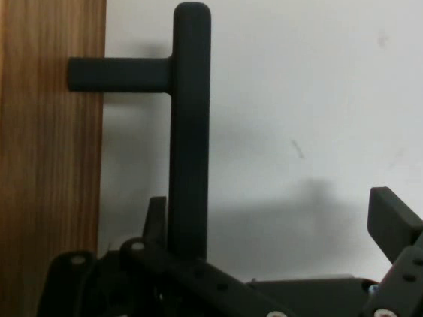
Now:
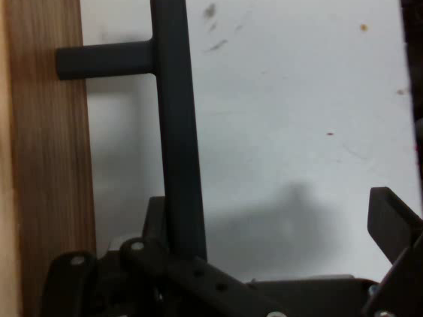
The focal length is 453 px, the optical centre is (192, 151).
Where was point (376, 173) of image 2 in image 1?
out of view
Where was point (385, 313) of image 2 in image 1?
on the gripper
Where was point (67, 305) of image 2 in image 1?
on the gripper
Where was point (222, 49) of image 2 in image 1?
out of view
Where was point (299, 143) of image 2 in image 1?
out of view
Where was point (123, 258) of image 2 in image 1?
on the gripper
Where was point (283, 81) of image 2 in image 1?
out of view
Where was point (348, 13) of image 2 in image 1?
out of view
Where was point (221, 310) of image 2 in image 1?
on the gripper
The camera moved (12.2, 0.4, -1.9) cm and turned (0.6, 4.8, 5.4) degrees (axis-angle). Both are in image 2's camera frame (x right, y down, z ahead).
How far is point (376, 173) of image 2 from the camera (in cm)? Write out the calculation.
In image 1: out of view, so can't triangulate
Estimated depth ≈ 23.5 cm
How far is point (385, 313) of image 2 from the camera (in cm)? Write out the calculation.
In image 1: it moves with the camera, so can't triangulate
Estimated depth ≈ 9.4 cm
